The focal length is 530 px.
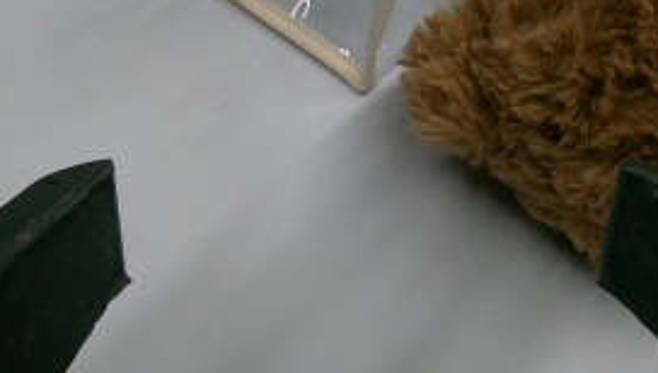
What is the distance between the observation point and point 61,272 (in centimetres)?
7.3

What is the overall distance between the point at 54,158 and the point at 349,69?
14.8cm

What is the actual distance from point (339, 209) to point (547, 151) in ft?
0.308

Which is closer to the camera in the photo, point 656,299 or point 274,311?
point 656,299

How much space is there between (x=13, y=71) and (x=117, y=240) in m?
0.227

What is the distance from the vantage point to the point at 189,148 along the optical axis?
241 millimetres

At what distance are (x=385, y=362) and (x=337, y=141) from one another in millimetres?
99

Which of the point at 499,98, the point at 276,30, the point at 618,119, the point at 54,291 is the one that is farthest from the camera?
the point at 276,30

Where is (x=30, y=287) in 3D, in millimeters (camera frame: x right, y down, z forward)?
(-38, 13, 66)

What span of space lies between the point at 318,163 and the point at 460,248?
0.072m

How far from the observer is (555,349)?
20.0 centimetres

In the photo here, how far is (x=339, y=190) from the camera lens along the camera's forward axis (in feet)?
0.763

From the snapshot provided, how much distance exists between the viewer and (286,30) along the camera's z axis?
27.9 centimetres

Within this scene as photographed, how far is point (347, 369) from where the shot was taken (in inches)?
7.69

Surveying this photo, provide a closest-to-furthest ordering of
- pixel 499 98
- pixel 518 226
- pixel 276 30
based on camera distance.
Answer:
pixel 499 98
pixel 518 226
pixel 276 30

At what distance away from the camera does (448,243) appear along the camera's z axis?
22.1cm

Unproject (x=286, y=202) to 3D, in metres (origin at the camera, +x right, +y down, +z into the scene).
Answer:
(-0.019, 0.006, 0.228)

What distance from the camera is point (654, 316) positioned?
83mm

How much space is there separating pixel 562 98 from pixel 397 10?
162mm

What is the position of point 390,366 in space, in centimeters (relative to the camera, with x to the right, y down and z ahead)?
(2.2, 6.5, 19.6)

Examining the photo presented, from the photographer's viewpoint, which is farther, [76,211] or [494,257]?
[494,257]

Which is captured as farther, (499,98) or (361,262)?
(361,262)

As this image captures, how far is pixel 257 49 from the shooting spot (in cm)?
27.4
